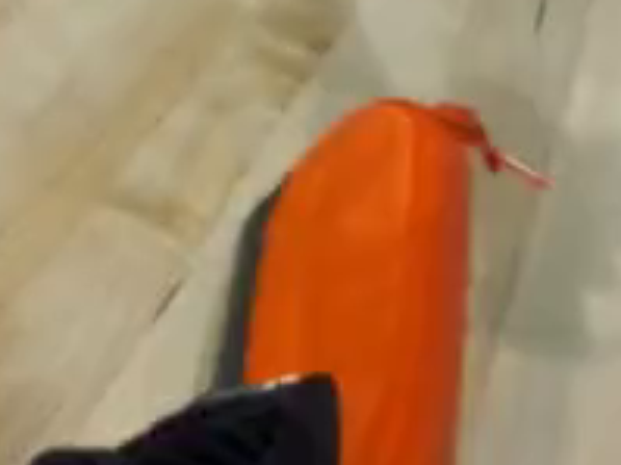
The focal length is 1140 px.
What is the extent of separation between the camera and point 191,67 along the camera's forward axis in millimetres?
561

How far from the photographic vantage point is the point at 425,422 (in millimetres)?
333

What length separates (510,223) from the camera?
1.890 ft

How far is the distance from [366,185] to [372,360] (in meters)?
0.09

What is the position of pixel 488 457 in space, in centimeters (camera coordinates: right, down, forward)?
(7.3, 9.2, 45.7)

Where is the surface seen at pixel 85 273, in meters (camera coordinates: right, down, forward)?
(-0.087, 0.016, 0.443)

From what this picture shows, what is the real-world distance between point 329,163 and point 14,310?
0.13 metres

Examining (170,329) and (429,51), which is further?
(429,51)

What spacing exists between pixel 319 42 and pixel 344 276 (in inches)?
10.49

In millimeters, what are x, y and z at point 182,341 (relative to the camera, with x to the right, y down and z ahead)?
(-49, 42, 437)

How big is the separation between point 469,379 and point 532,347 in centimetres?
4.6

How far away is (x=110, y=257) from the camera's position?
45.3 cm

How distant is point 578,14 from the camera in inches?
30.53

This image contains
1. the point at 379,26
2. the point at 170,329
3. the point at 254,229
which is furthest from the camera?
the point at 379,26

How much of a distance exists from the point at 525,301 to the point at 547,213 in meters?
0.07

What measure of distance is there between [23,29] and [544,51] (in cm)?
33.3

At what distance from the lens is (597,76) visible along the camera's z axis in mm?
721

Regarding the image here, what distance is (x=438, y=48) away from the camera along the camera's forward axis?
2.190 ft

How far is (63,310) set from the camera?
0.42 m

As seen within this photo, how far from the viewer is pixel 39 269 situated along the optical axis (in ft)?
1.43

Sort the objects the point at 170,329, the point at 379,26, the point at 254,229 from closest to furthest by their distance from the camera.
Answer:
1. the point at 170,329
2. the point at 254,229
3. the point at 379,26

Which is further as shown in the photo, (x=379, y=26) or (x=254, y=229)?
(x=379, y=26)
